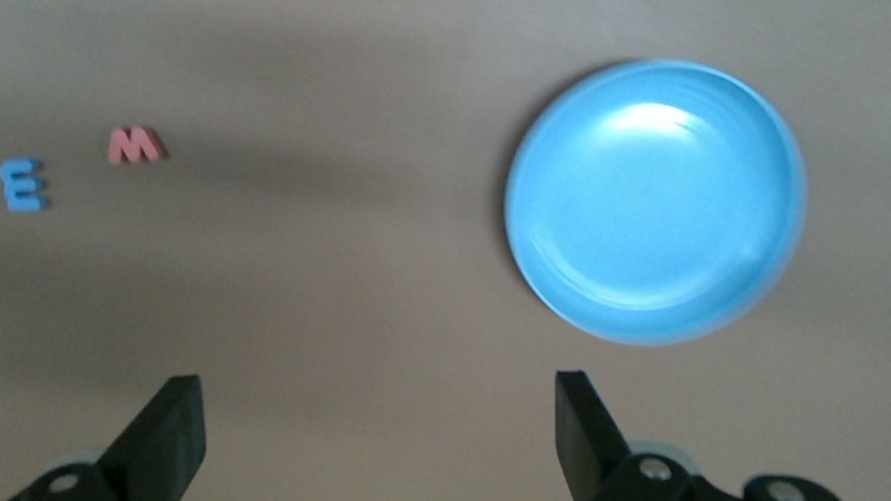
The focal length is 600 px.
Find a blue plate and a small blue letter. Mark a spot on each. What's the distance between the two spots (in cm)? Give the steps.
Blue plate: pixel (655, 190), depth ≈ 41.6 cm
Small blue letter: pixel (17, 172), depth ≈ 42.3 cm
Gap across the image ≈ 45.2 cm
Depth gap = 42.3 − 41.6 = 0.7 cm
Distance = √(gap across the image² + depth gap²) = √(45.2² + 0.7²) = 45.2 cm
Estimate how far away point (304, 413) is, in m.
0.47
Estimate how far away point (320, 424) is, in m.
0.47
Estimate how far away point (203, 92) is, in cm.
41.1
